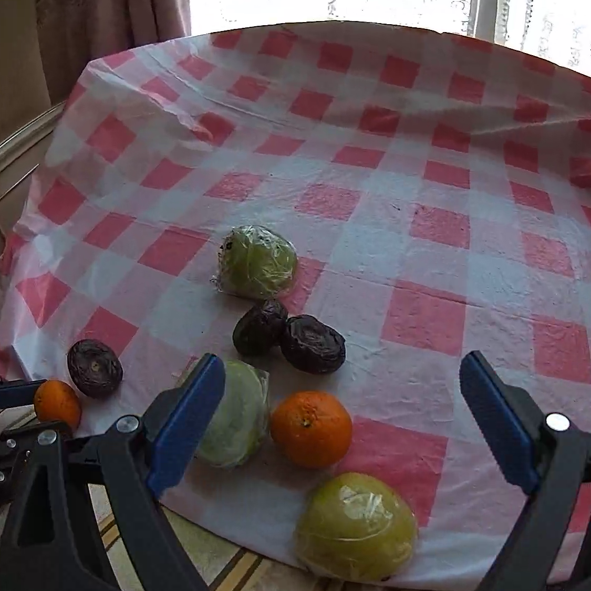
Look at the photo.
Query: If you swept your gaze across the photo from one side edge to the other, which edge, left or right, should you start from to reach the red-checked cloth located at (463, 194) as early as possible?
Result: right
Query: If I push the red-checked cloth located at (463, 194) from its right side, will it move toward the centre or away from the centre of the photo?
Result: toward the centre
